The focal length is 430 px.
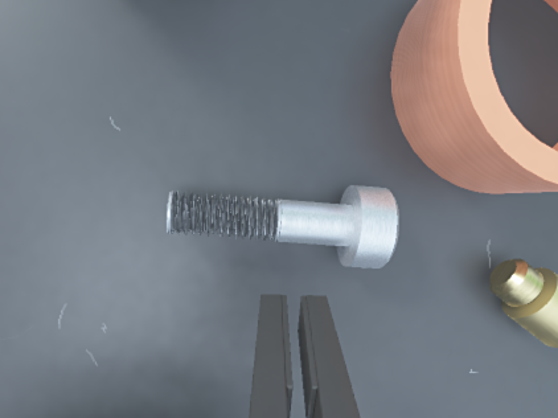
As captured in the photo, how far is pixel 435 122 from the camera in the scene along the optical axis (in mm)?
154

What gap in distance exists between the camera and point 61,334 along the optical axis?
0.524ft

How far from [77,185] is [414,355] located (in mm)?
153

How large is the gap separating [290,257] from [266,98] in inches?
2.50

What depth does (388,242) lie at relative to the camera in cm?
14.8

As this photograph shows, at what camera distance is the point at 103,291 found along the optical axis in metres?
0.162

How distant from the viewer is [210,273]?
0.551 ft

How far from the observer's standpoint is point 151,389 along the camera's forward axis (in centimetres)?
16.5

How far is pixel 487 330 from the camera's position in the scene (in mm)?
186

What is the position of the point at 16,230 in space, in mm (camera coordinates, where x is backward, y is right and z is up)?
(-157, -98, -8)

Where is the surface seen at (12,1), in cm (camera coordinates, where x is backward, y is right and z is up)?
(-15.6, -9.6, 7.4)

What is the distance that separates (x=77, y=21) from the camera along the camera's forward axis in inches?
6.29

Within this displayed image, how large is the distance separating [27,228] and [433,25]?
16.0cm
